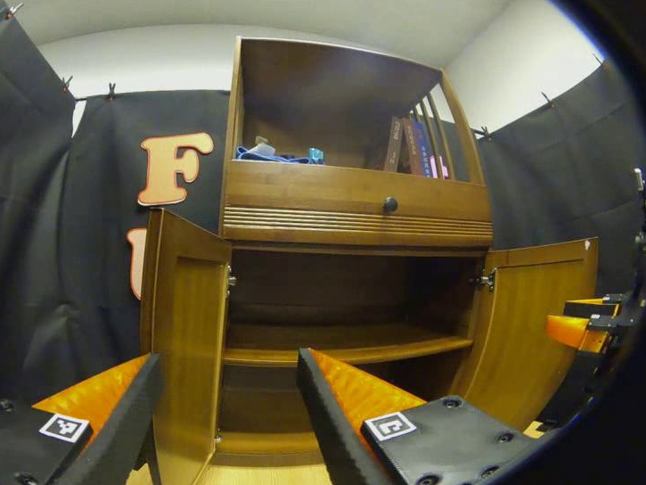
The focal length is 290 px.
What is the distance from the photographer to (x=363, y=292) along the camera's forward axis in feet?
2.82

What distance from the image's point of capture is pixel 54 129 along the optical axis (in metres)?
0.60

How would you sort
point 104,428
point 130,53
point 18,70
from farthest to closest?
point 130,53 > point 18,70 > point 104,428

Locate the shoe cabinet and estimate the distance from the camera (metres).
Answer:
(355, 209), 0.488 metres

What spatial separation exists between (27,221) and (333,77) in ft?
3.54

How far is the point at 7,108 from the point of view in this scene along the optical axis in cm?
33.0

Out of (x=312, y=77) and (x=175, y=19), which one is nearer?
(x=312, y=77)

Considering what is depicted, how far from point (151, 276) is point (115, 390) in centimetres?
9.3

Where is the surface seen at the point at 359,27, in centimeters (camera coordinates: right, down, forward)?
(48.4, -184.4, 163.2)

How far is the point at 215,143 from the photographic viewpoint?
93.3 centimetres

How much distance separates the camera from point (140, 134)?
85.7 centimetres

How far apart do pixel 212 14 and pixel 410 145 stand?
6.369 ft

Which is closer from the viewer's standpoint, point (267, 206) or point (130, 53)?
point (267, 206)

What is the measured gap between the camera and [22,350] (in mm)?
423

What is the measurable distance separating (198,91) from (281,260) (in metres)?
0.90

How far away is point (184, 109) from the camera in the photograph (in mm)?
932

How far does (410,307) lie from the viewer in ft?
2.79

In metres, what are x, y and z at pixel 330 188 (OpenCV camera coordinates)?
(0.015, -0.103, 0.483)
